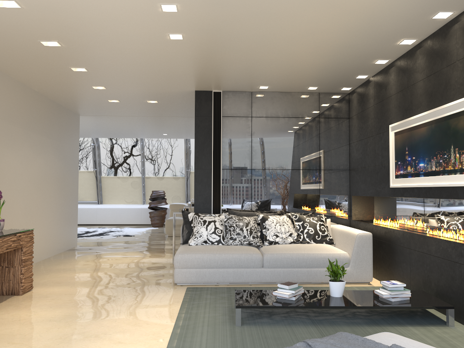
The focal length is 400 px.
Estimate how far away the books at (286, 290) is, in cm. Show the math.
Endpoints: (272, 292), (303, 292)
Real size ≈ 30.4 cm
Apparent size = 303 − 272 = 31 px
Depth = focal length × real size / apparent size = 400 × 30.4 / 31 = 392.3 cm
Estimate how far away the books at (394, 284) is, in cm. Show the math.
Endpoints: (380, 283), (405, 283)
Real size ≈ 24.1 cm
Apparent size = 405 − 380 = 25 px
Depth = focal length × real size / apparent size = 400 × 24.1 / 25 = 385.6 cm
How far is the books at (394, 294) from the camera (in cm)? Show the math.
Endpoints: (374, 292), (410, 296)
Real size ≈ 36.0 cm
Apparent size = √((410 − 374)² + (296 − 292)²) = 36 px
Depth = focal length × real size / apparent size = 400 × 36.0 / 36 = 400.0 cm
